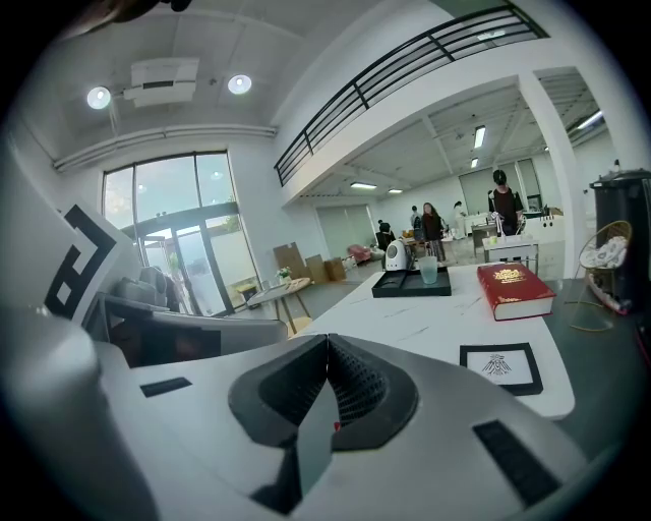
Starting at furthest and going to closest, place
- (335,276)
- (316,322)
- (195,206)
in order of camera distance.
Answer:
(335,276) > (195,206) > (316,322)

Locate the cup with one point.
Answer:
(429, 269)

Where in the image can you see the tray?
[410,284]

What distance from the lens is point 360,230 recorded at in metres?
6.25

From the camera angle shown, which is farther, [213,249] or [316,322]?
[213,249]

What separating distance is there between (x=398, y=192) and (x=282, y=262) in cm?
528.2

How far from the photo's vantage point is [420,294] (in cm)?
49.9

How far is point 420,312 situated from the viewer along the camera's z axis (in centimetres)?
41.6

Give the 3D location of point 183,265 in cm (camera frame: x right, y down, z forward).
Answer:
(-324.7, 12.1, 274.4)

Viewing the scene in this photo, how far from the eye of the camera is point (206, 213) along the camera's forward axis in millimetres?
3154

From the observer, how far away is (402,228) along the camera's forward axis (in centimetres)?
585.0

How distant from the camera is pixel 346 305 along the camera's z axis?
2.072 ft

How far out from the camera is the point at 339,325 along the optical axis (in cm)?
50.1

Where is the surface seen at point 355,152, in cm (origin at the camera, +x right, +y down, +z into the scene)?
(48.7, -181.9, 226.5)

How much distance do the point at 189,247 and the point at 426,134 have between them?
5687 mm

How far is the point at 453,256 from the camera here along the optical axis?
338.8 centimetres

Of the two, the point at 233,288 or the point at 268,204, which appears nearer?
the point at 233,288

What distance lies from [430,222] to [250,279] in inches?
177.07

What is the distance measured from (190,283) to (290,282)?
3.04m
